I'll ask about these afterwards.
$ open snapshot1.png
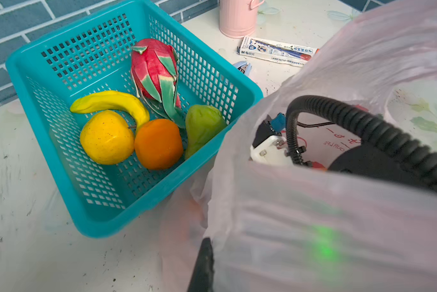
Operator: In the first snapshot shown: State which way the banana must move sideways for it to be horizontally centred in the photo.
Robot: right
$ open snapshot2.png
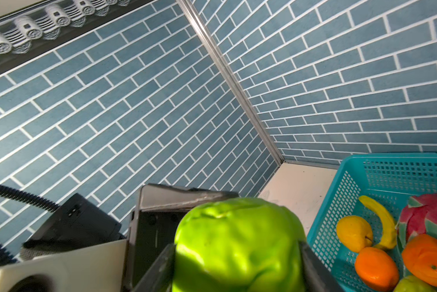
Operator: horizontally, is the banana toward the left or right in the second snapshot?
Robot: right
